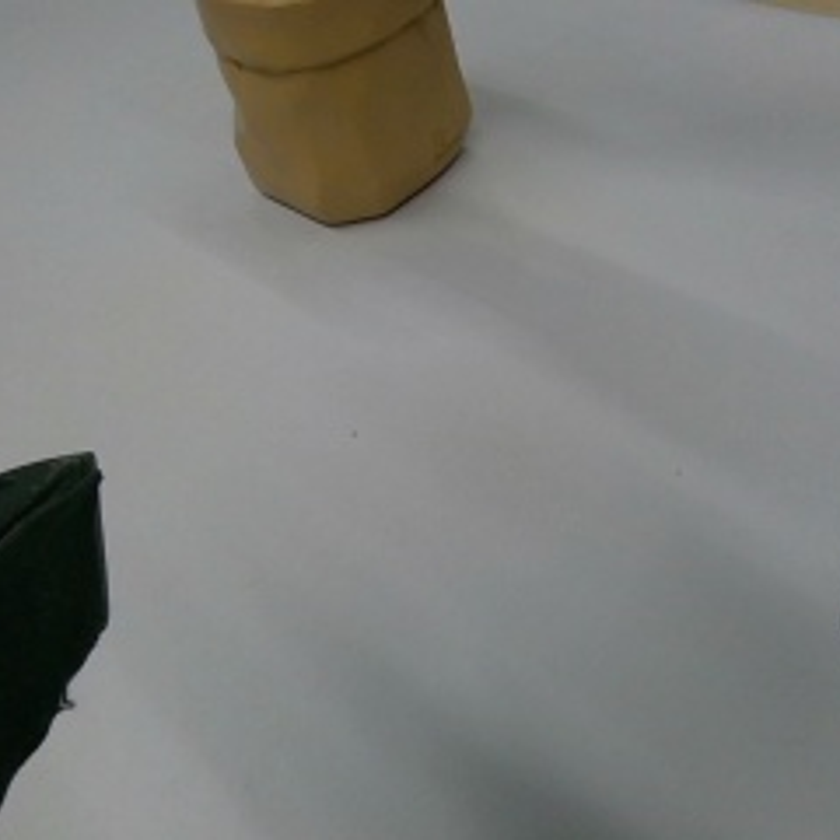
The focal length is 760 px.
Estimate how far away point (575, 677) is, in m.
0.157
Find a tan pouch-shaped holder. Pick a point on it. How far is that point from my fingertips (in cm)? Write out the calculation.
Where the fingertips would meet: at (458, 464), depth ~ 11.2 cm
Tan pouch-shaped holder: at (341, 68), depth ~ 22.5 cm
Ahead = object depth - fingertip depth = 22.5 - 11.2 = 11.3 cm
Right of the fingertips ~ -2.6 cm
Down from the fingertips ~ -11.1 cm
Straight-line distance = sqrt(ahead**2 + right**2 + down**2) = sqrt(11.3**2 + (-2.6)**2 + (-11.1)**2) = 16.1 cm
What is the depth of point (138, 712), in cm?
16.6
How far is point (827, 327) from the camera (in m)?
0.207
